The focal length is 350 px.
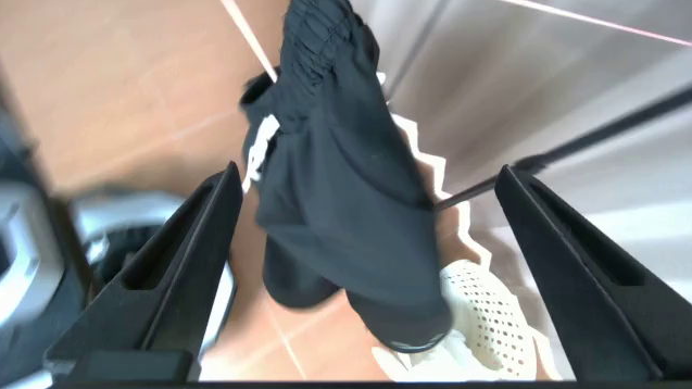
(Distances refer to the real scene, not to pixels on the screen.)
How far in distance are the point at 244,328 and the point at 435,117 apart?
99.6 cm

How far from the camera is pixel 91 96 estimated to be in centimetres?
125.3

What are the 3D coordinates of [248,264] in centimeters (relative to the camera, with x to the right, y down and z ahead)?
(-34.3, 24.7, 123.8)

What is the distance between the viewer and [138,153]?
1.24 metres

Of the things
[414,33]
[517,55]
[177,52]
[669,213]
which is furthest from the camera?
[177,52]

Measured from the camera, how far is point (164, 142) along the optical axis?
49.85 inches

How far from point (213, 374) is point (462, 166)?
1.11 meters

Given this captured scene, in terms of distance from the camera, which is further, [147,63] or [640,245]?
[147,63]

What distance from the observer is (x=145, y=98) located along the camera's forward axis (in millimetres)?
1286

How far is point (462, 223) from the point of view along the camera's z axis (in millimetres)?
1391

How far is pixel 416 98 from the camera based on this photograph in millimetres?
1312

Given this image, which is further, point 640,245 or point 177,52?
point 177,52

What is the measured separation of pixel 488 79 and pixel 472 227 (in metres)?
0.65

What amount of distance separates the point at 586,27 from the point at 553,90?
15.6 cm

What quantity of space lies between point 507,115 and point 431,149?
464 millimetres

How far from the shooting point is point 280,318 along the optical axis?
1.22 m

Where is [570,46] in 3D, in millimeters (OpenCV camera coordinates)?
(454, -300, 710)

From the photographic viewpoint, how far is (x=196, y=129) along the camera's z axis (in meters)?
1.30

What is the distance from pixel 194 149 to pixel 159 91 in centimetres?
26.1

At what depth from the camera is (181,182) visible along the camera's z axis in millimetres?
1250

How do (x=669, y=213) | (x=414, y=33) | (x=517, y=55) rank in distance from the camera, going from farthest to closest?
(x=414, y=33) > (x=517, y=55) > (x=669, y=213)

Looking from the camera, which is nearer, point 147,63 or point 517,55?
point 517,55

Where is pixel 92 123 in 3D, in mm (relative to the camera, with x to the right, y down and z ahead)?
(-898, -253, 1235)
